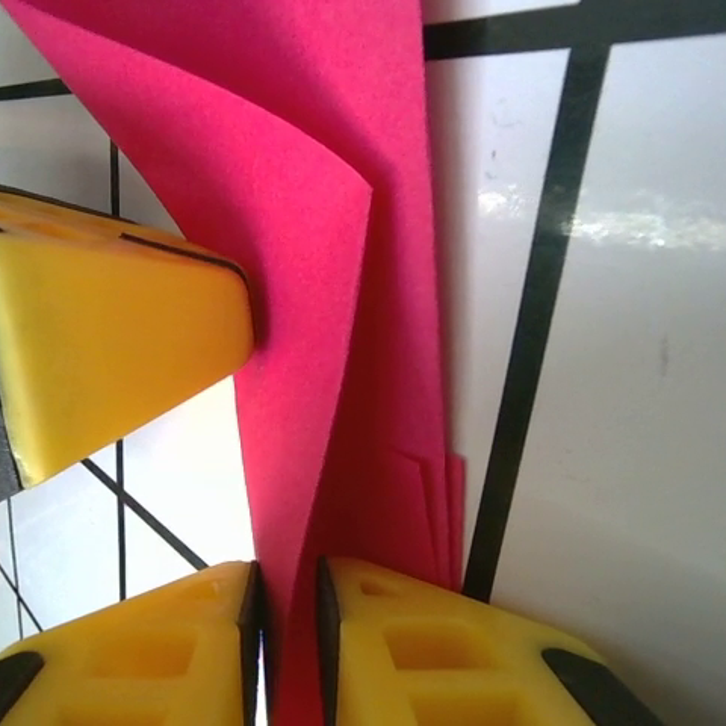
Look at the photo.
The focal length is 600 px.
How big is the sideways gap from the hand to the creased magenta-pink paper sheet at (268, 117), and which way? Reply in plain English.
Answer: 0.3 cm to the left to line up with the creased magenta-pink paper sheet.
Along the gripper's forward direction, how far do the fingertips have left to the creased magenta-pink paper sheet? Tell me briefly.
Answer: Around 2.0 cm forward.
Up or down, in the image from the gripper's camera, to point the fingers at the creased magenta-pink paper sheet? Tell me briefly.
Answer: Up in the wrist-cam view.
